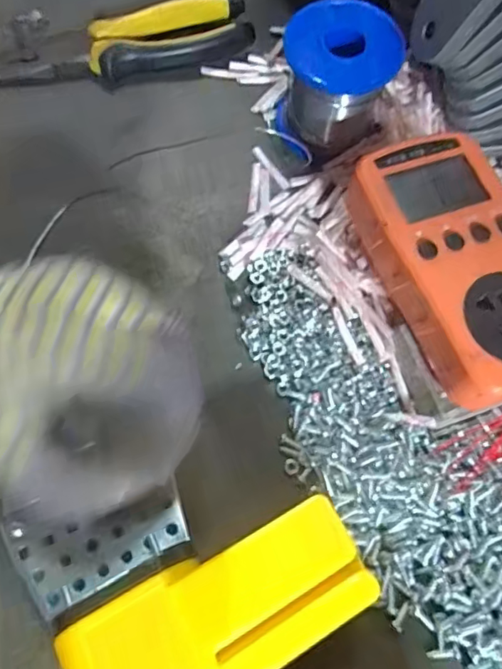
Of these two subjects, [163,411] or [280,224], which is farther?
[280,224]

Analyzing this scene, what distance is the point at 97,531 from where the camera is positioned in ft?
0.745

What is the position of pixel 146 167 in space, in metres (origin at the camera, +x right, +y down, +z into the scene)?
(-0.061, -0.098, 0.305)

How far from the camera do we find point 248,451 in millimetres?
264

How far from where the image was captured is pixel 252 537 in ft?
0.691

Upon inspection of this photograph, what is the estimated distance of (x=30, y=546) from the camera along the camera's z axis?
22.3cm

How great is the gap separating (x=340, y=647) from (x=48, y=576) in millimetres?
125

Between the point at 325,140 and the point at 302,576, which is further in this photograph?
the point at 325,140

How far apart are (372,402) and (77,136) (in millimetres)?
226

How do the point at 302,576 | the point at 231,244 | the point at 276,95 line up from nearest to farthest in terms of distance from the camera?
1. the point at 302,576
2. the point at 231,244
3. the point at 276,95

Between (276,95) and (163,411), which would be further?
(276,95)

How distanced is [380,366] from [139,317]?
134mm

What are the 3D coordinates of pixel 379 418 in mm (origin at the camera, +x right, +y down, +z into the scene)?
(62, 40, 263)

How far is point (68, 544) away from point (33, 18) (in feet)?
1.064

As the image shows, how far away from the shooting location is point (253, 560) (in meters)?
0.208

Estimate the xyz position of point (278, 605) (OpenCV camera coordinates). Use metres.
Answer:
(0.010, 0.097, 0.204)

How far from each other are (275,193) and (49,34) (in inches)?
7.33

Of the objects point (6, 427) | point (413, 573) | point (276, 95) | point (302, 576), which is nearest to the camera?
point (6, 427)

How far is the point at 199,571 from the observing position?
0.205 meters

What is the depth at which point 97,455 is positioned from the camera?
0.616 ft

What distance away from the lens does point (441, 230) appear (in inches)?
9.18

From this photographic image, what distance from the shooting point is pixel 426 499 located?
257mm

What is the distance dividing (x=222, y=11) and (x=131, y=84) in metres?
0.077
